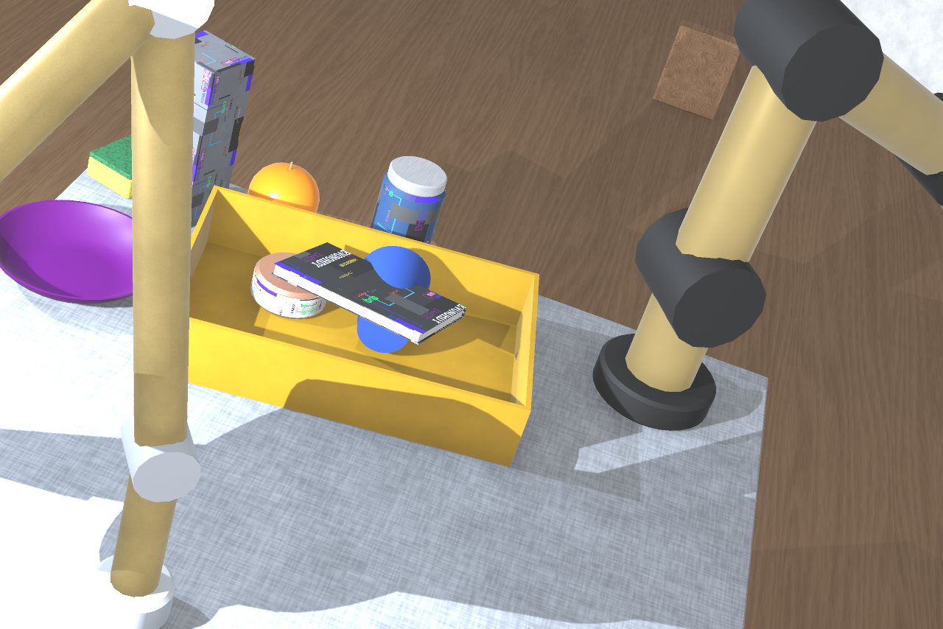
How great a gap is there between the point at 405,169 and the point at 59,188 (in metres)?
1.477

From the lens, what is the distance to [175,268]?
103.2cm

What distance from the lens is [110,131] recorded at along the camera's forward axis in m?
3.225

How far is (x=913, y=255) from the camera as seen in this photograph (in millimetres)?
3786

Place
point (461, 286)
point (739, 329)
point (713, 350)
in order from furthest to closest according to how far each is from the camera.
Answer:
point (713, 350), point (461, 286), point (739, 329)

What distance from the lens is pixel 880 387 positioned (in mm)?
3226

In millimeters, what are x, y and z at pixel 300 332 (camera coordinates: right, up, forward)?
(-184, -20, 1625)

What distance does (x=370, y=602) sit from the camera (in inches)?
52.46

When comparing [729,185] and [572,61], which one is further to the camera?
[572,61]

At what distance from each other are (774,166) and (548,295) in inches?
65.63

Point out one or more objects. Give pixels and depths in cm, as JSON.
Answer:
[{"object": "book", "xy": [369, 292], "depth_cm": 157.4}, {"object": "jar", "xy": [410, 199], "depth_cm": 170.7}]

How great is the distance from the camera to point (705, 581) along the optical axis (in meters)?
1.477

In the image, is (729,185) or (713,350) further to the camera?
(713,350)

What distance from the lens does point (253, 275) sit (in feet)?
5.423

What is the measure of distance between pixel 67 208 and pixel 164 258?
2.215 ft

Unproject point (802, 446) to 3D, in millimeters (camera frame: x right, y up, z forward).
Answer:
(653, -261, 2966)

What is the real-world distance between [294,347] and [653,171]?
7.919 ft

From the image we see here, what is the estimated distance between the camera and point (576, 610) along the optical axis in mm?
1394
